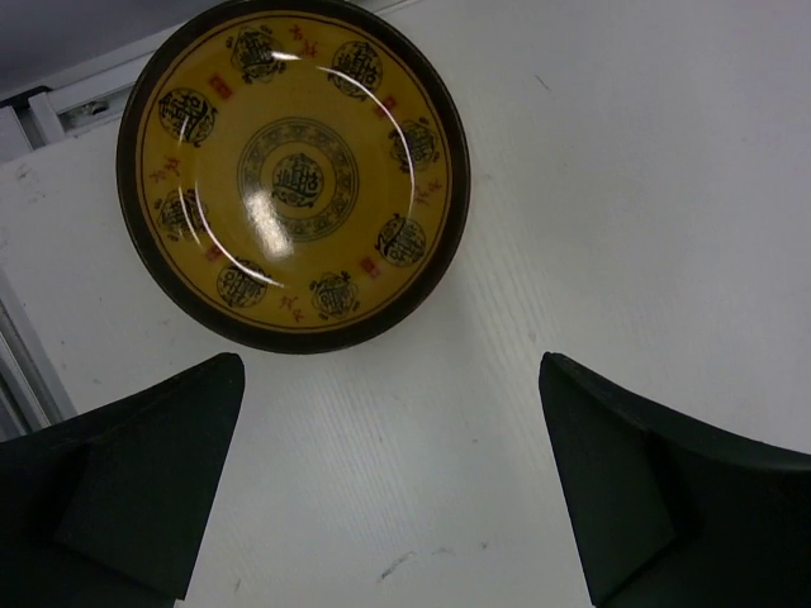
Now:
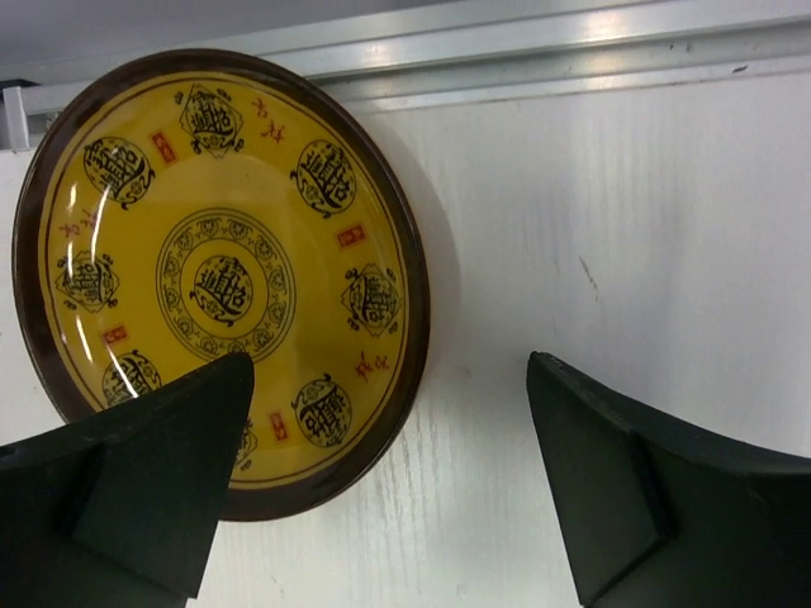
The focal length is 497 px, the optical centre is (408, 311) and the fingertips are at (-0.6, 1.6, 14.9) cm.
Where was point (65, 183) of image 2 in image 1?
[147, 138]
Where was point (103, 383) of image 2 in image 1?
[218, 291]
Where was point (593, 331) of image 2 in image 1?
[557, 120]
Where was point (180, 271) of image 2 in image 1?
[259, 180]
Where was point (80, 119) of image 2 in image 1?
[156, 77]
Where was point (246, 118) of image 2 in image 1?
[285, 44]
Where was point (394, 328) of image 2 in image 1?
[437, 156]
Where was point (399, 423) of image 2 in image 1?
[463, 221]
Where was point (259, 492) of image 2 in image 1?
[372, 317]
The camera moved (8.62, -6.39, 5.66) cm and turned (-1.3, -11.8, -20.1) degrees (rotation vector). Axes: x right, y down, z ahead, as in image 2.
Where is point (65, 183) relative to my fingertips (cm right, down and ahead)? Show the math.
Match in image 1: (147, 138)
Lens distortion: small
Corrected for the turn = (147, 138) rotated by (1.3, 11.8, 20.1) degrees = (333, 80)
Disparity in x = 333 - 65 = 268 px
Pixels from centre = 333 - 408 = -75 px
Depth = (focal length * move right - pixels from centre * move ahead) / disparity = (497 * 8.62 - (-75) * 5.66) / 268 = (4284.14 - (-424.5)) / 268 = 4708.64 / 268 = 17.6 cm
Right of the camera: about -12.4 cm
Down from the camera: about -4.6 cm
From the fingertips = (right, down, depth) - fingertips = (-12.4, -4.6, 17.6) - (-0.6, 1.6, 14.9) = (-11.8, -6.2, 2.7) cm
Would the fingertips close on that exact spot? no
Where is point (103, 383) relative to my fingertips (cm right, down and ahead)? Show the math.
Match in image 1: (218, 291)
Lens distortion: small
Corrected for the turn = (218, 291) rotated by (1.3, 11.8, 20.1) degrees = (345, 237)
Disparity in x = 345 - 103 = 242 px
Pixels from centre = 345 - 408 = -63 px
Depth = (focal length * move right - pixels from centre * move ahead) / disparity = (497 * 8.62 - (-63) * 5.66) / 242 = (4284.14 - (-356.58)) / 242 = 4640.72 / 242 = 19.2 cm
Right of the camera: about -12.0 cm
Down from the camera: about 2.8 cm
From the fingertips = (right, down, depth) - fingertips = (-12.0, 2.8, 19.2) - (-0.6, 1.6, 14.9) = (-11.4, 1.2, 4.3) cm
Would the fingertips close on that exact spot? no
